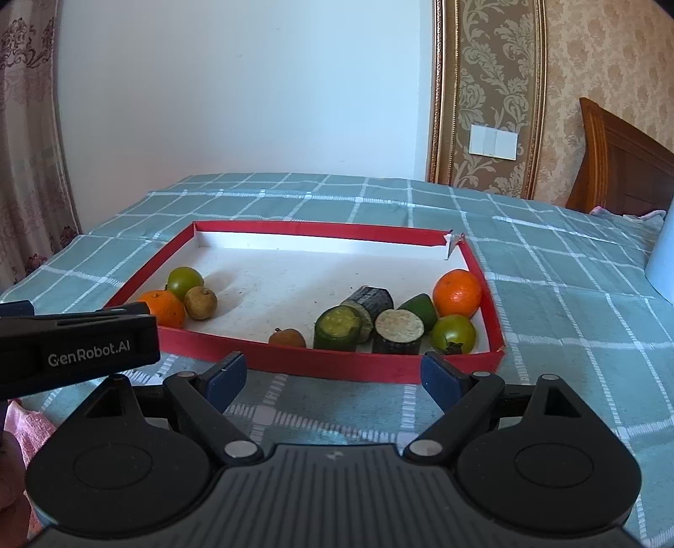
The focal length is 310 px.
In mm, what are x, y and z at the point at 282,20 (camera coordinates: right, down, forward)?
(-145, -738, 654)

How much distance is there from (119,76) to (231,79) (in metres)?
0.394

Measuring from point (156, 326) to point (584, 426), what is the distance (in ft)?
0.467

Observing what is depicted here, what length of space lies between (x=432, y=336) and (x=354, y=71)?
828 millimetres

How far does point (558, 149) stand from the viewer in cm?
86.0

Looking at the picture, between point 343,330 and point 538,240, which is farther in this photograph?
point 538,240

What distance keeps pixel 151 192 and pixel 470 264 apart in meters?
0.656

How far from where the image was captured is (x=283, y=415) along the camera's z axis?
186 mm

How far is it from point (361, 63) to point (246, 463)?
0.955 m

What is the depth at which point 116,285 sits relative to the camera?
30.7cm

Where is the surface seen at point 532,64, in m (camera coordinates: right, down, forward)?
(0.618, -0.678, 0.661)

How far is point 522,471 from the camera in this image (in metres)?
0.044

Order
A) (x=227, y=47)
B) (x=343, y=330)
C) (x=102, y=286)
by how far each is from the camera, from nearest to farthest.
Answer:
(x=343, y=330) < (x=102, y=286) < (x=227, y=47)

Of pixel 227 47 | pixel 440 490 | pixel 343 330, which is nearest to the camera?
pixel 440 490

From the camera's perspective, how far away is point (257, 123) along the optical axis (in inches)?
31.95

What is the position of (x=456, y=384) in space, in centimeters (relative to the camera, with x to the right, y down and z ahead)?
(3.9, 3.3, 9.2)

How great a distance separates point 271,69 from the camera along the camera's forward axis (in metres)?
0.733

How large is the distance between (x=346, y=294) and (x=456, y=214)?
307mm

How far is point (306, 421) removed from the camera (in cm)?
18.3

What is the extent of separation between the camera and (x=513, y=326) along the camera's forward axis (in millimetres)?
256

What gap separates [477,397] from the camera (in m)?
0.075

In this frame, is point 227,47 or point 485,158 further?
point 485,158
